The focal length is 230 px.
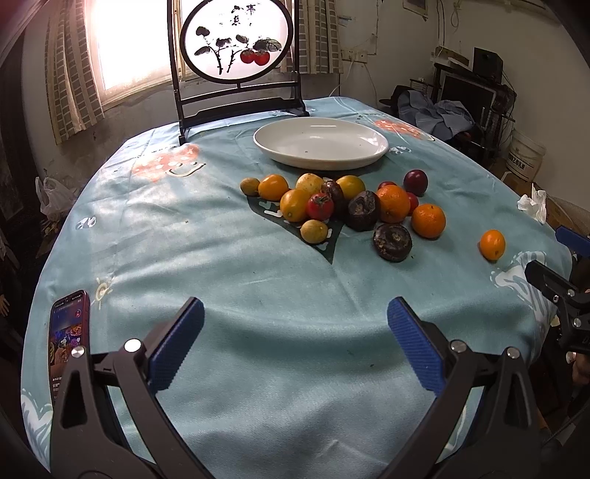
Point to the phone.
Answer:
[69, 339]

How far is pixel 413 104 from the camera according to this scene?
1.03 meters

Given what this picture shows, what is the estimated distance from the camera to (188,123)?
1.701 ft

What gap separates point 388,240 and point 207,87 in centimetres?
119.8

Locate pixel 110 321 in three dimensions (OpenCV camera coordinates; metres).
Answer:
(-0.184, 0.088, 0.157)

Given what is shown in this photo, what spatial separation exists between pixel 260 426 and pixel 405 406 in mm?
101

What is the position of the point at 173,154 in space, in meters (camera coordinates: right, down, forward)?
(-0.266, -0.173, 0.425)

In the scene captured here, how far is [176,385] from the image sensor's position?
0.418ft

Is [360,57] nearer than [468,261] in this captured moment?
No

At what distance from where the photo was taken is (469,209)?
0.901 ft

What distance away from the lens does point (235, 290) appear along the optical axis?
199mm

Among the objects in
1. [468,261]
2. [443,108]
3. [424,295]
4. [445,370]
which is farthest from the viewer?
[443,108]

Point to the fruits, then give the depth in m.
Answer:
[363,210], 0.242 m

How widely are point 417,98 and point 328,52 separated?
579 mm

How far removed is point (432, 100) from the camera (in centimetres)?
124.6

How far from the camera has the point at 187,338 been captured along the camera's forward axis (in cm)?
8.4

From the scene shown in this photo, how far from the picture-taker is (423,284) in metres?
0.19

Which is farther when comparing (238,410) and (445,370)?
(238,410)
